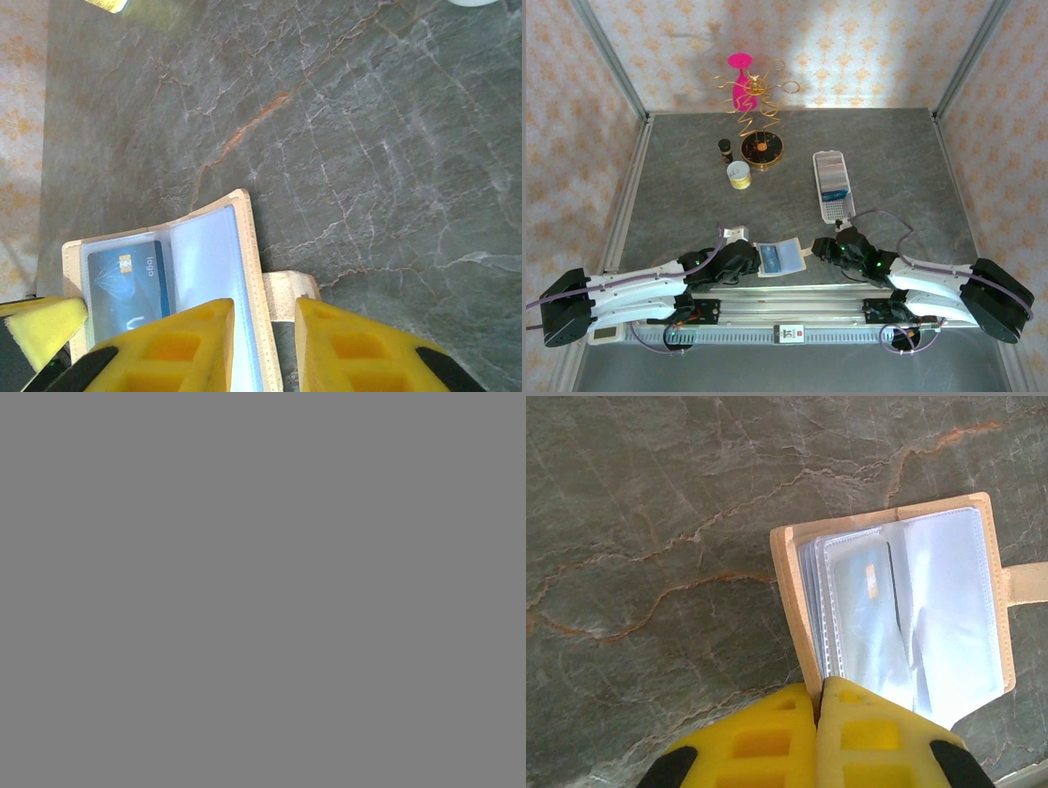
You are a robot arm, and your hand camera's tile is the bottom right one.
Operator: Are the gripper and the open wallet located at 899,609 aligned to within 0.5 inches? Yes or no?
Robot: No
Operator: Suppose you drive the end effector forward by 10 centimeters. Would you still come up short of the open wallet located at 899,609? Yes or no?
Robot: No
